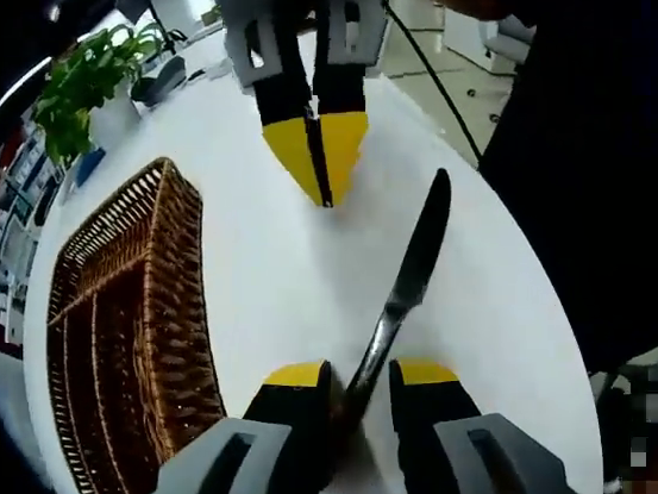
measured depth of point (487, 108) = 1.158m
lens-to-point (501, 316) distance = 0.112m
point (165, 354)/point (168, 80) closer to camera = point (165, 354)
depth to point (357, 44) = 0.080m
